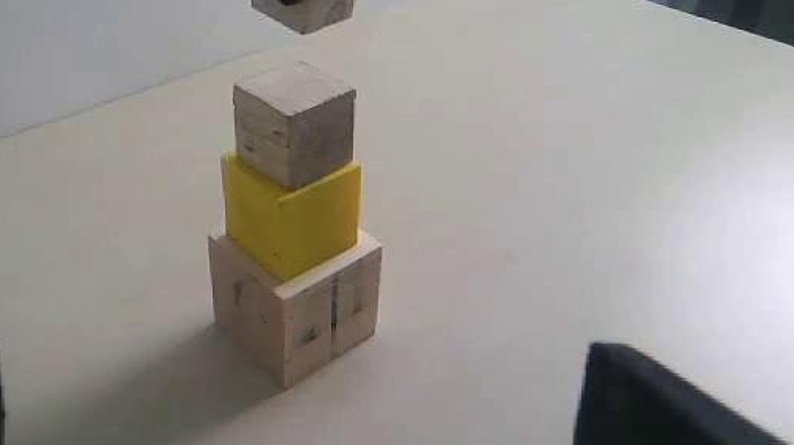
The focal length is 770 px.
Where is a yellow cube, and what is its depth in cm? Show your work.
Position in the image: (291, 230)
Endpoints: (227, 214), (358, 224)
Apparent size = sqrt((358 - 227)**2 + (224 - 214)**2) = 131 px
Real size ~ 8.0 cm
Depth = focal length * real size / apparent size = 770 * 8.0 / 131 = 47.0 cm
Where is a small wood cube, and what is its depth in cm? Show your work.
Position in the image: (291, 106)
Endpoints: (294, 63), (294, 188)
Apparent size = 188 - 63 = 125 px
Real size ~ 7.2 cm
Depth = focal length * real size / apparent size = 770 * 7.2 / 125 = 44.4 cm
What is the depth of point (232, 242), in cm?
48.0
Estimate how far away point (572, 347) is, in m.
0.512
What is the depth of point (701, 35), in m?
0.902
